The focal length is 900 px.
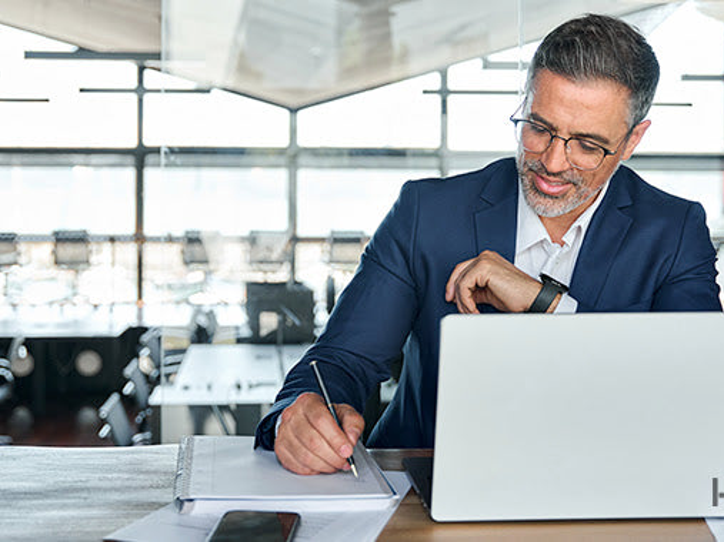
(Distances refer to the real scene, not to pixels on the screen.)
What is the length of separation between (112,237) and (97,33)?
2407 millimetres

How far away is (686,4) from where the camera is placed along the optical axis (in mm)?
4605

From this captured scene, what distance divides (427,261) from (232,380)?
2.72 m

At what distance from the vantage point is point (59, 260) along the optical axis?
10.8 metres

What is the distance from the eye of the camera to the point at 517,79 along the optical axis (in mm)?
4366

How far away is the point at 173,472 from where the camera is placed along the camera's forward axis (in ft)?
4.98

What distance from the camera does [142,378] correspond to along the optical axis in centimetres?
491

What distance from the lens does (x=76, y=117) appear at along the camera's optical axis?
36.8 feet

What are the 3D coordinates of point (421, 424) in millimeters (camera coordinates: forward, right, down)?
(1903, 127, 326)

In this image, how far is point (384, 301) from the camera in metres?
1.85

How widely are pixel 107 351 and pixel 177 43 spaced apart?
15.3ft

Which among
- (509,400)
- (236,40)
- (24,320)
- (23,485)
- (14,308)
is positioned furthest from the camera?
(14,308)

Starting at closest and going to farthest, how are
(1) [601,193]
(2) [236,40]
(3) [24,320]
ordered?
1. (1) [601,193]
2. (2) [236,40]
3. (3) [24,320]

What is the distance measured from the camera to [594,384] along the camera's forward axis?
3.66ft

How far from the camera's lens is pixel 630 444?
115 centimetres

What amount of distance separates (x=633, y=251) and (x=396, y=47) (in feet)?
8.95

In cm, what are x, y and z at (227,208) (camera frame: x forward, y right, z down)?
(436, -65, -30)

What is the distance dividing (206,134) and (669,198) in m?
2.79

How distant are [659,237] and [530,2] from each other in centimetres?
273

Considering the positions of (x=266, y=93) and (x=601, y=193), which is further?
(x=266, y=93)

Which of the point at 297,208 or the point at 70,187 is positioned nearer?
the point at 297,208

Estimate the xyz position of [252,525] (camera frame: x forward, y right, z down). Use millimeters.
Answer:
(1122, -137, 319)

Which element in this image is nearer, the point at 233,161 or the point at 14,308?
the point at 233,161
